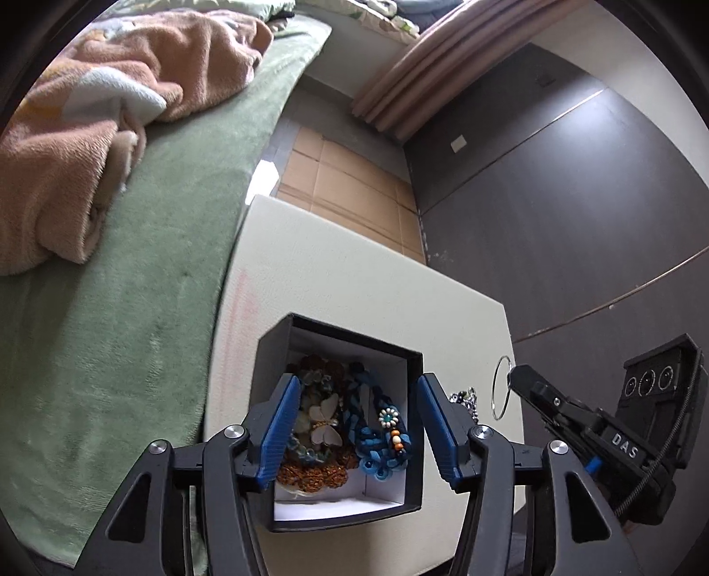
Question: Find a pale butterfly ornament. Give the pixel, then the depth in millimetres.
Answer: column 326, row 426, 167 mm

Question: How far is the spot at column 266, row 272 from me, looking through this camera? I need it in millimetres.
Answer: 205

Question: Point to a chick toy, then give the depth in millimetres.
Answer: no chick toy in view

Question: Point to the dark wall.
Answer: column 554, row 222

Question: Distance of the spot at column 563, row 146 from the lens? I need it in millimetres.
Answer: 639

Question: Depth of the white table at column 355, row 275 from the viewer? I need it in millimetres.
Answer: 260

